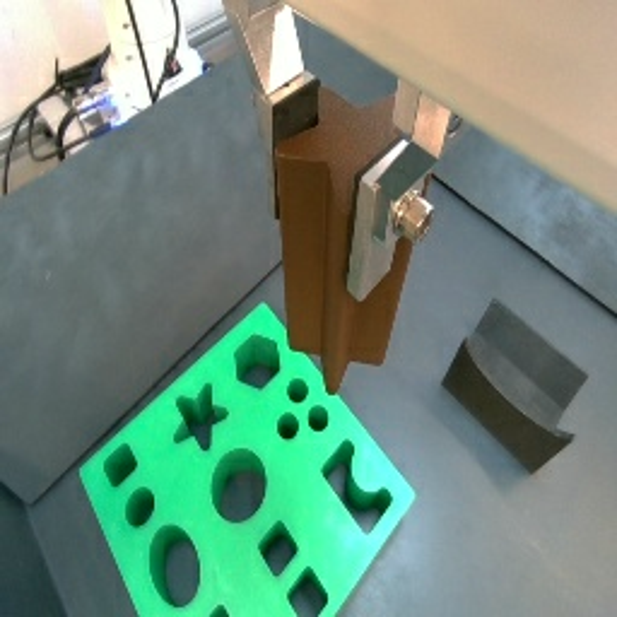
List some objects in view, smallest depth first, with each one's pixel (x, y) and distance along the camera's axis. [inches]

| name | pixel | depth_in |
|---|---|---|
| green shape sorting board | [247, 488] | 15.6 |
| black curved block | [504, 374] | 18.2 |

